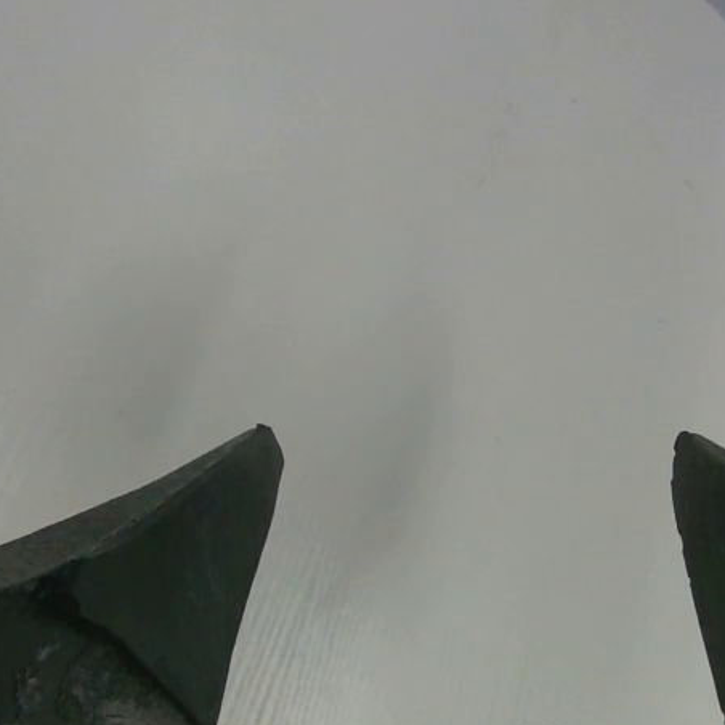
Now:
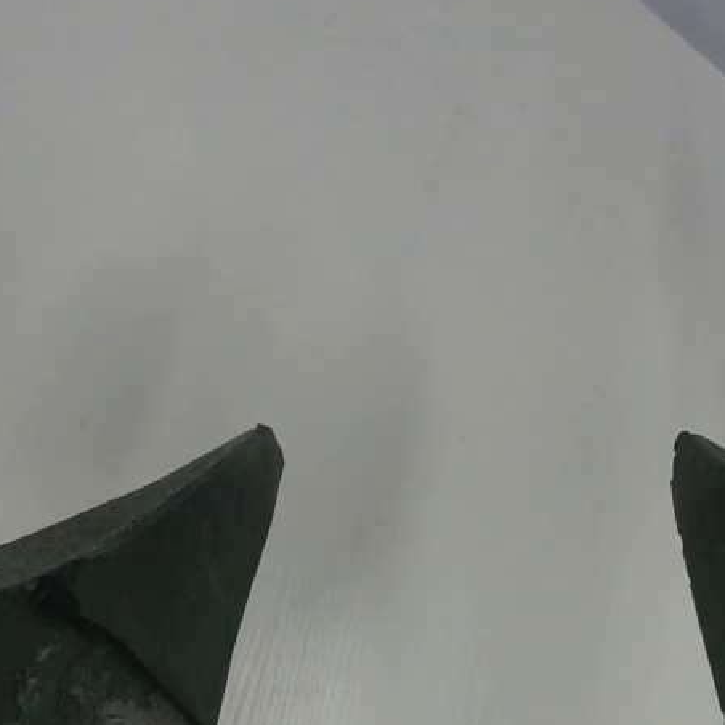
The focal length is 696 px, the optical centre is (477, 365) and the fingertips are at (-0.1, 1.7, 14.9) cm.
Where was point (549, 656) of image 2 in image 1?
[571, 663]
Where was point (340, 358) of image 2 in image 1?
[364, 355]
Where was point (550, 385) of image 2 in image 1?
[585, 392]
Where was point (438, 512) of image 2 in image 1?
[460, 514]
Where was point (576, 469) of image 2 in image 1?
[607, 477]
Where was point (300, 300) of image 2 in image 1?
[326, 295]
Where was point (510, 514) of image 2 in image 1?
[536, 518]
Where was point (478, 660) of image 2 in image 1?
[501, 664]
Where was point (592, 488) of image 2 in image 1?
[623, 497]
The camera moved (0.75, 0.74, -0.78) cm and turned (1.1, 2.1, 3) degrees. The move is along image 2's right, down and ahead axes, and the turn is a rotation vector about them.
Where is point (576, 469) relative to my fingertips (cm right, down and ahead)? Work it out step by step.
In image 1: (607, 477)
Lens distortion: small
Corrected for the turn = (607, 477) rotated by (-1.1, -2.1, -3) degrees = (587, 484)
Shift in y = 484 - 469 = 15 px
Pixels from centre = 484 - 365 = 119 px
Depth = (focal length × move down - pixels from centre × move ahead) / shift = (696 × 0.74 - 119 × (-0.78)) / 15 = (515.04 - (-92.82)) / 15 = 607.86 / 15 = 40.5 cm
Right of the camera = (x - centre x) × depth / focal length = (576 - 477) × 40.5 / 696 = 5.8 cm
Down from the camera = (y - centre y) × depth / focal length = (469 - 365) × 40.5 / 696 = 6.1 cm
Offset = (right, down, depth) - fingertips = (5.8, 6.1, 40.5) - (-0.1, 1.7, 14.9) = (5.9, 4.4, 25.6) cm
If I closed now, would that point be between the fingertips? no
